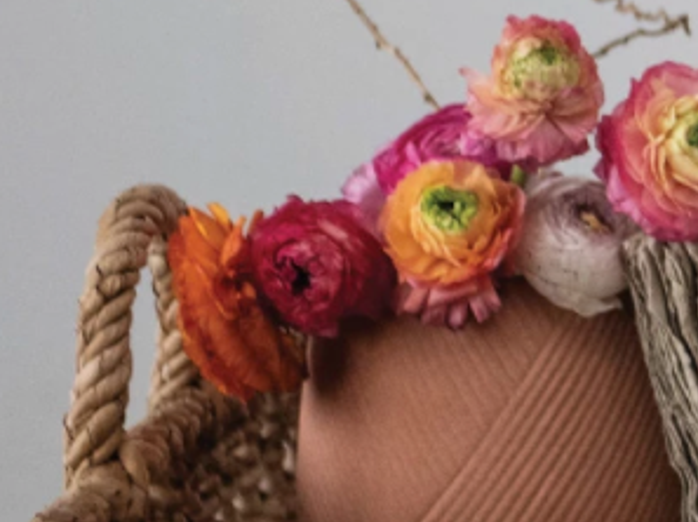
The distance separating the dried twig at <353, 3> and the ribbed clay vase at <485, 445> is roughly 13.8 cm.
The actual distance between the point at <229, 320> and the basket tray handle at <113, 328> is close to 3.4 cm.
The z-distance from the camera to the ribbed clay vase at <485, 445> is 99.7 cm.
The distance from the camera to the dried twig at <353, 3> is 102.7 cm.
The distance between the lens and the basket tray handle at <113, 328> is 99.6 cm.
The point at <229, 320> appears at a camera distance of 100.9 cm.
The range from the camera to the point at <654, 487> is 101.8 cm.
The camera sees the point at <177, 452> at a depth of 107.0 cm.
